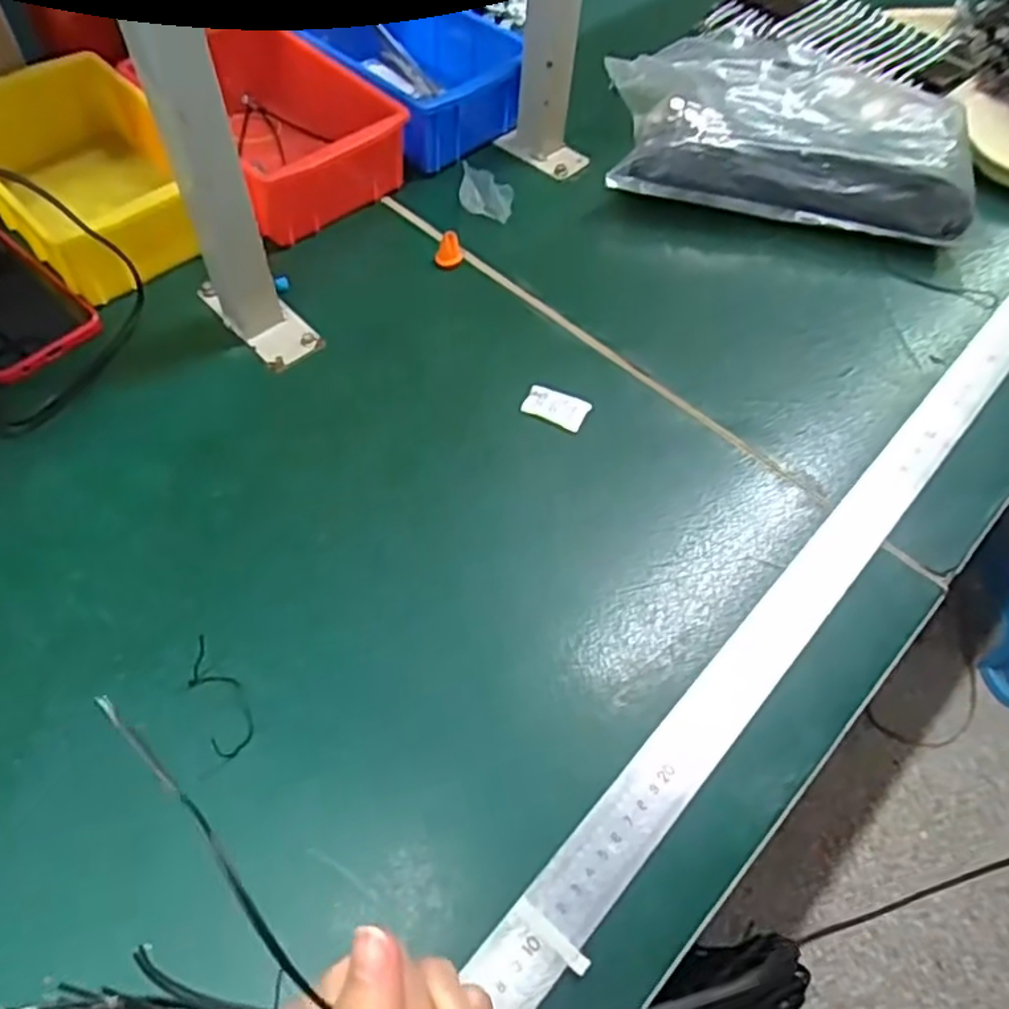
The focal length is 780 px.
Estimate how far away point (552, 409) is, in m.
0.502
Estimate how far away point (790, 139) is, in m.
0.590
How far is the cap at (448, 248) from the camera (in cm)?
57.5
